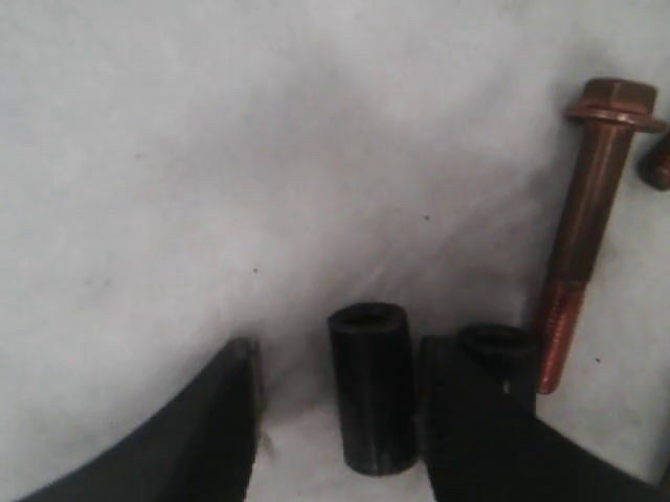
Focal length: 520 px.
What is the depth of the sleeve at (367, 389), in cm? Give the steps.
Actual span ≈ 1.7 cm
Edges: (336, 394), (413, 384)
Span in the image = √((413 - 336)² + (394 - 384)²) = 78 px
Distance from the camera = focal length · actual span / span in the image = 520 · 1.7 / 78 = 11.3 cm
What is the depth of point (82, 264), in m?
0.118
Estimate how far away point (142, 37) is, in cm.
11.3
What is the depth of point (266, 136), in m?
0.120
